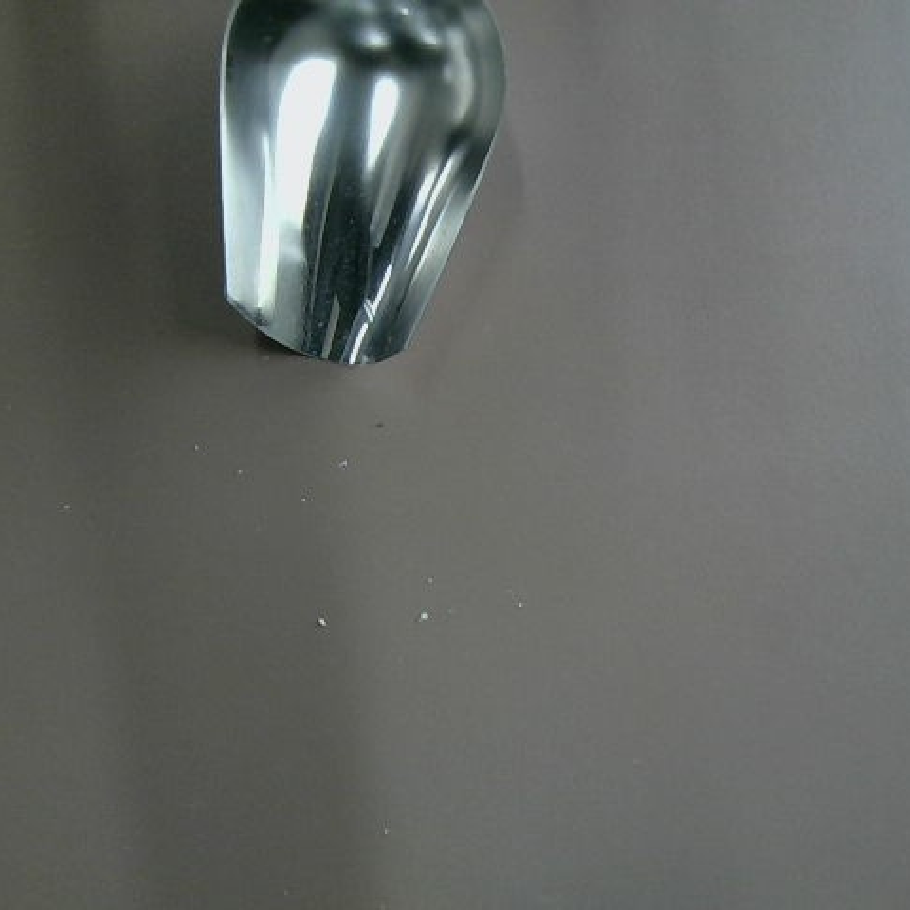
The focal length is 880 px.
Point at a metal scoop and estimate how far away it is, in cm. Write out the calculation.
Position in the image: (359, 103)
Edge pixels: (222, 182), (476, 182)
Size in the image = 476 - 222 = 254 px
Physical size ≈ 8.8 cm
Distance from the camera = focal length · physical size / size in the image = 880 · 8.8 / 254 = 30.5 cm
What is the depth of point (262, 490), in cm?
33.9
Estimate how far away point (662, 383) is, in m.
0.34
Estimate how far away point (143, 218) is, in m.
0.33
